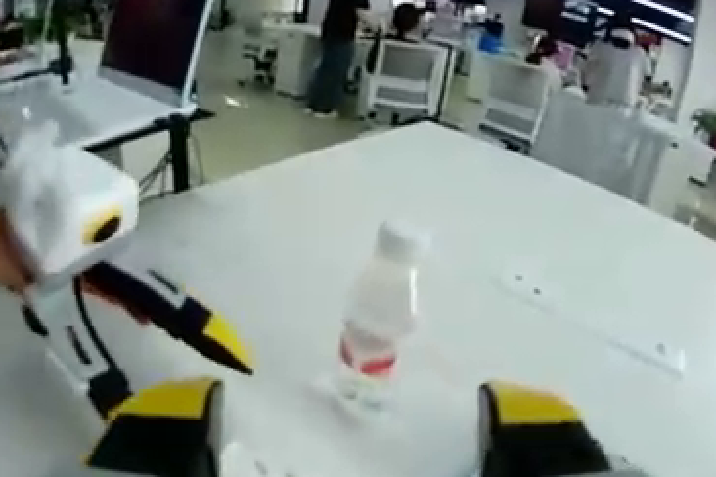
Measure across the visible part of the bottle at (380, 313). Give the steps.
True size ≈ 4.7 cm
Edges: (347, 305), (415, 322)
Apparent size = √((415 − 347)² + (322 − 305)²) = 70 px
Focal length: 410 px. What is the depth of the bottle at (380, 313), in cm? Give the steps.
Depth = focal length × true size / apparent size = 410 × 4.7 / 70 = 27.5 cm
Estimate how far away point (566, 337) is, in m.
0.41
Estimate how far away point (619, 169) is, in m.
1.10
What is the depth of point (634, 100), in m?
2.10
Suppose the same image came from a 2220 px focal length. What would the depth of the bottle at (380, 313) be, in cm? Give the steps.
Depth = focal length × true size / apparent size = 2220 × 4.7 / 70 = 149.1 cm
